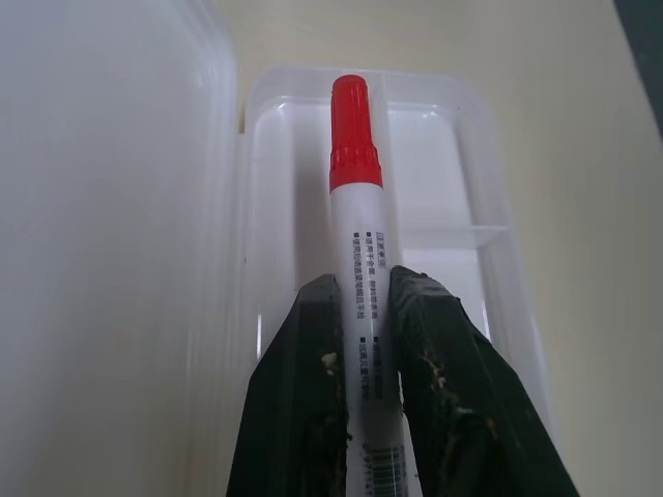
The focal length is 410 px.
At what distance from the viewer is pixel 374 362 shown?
85 mm

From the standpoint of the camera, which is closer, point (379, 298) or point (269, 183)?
point (379, 298)

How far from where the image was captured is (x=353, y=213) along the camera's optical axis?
9.9cm

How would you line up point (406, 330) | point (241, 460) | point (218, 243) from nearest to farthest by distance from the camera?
point (241, 460) < point (406, 330) < point (218, 243)

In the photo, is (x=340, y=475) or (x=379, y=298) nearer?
(x=340, y=475)

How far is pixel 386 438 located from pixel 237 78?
5.64 inches

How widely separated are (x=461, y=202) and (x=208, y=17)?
133mm

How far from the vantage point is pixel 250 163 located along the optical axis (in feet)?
0.49

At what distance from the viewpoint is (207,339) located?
0.13m

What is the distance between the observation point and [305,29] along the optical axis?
18.2 centimetres

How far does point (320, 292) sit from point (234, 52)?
131 millimetres

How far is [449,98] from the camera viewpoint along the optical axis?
177mm

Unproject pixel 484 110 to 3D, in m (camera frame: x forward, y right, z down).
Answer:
(0.177, 0.066, -0.060)

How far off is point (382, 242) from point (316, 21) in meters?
0.14

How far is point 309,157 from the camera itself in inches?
6.10

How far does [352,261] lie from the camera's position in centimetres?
9.5

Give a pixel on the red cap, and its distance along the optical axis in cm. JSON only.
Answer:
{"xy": [351, 130], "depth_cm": 11.0}

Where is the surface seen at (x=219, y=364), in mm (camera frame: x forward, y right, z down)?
(123, -33, 35)
